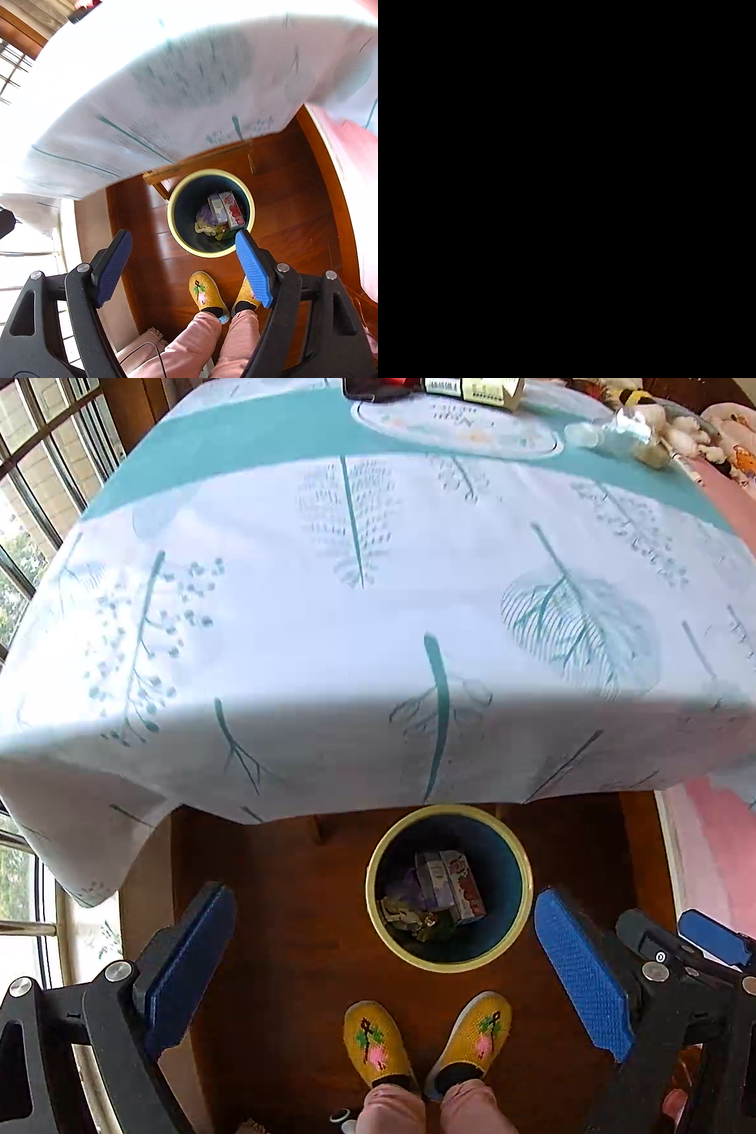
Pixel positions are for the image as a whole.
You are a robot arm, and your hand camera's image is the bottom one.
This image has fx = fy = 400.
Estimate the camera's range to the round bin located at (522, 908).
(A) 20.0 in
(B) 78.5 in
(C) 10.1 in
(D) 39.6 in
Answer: A
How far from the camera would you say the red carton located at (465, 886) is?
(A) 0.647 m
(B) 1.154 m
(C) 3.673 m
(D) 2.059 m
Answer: A
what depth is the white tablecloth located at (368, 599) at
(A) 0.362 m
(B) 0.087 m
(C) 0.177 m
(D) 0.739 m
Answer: C
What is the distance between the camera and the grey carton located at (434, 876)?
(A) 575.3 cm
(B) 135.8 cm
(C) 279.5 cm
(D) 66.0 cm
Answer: D
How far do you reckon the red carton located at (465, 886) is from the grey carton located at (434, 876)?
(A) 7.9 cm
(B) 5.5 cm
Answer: B
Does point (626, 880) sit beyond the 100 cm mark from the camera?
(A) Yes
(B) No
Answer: B
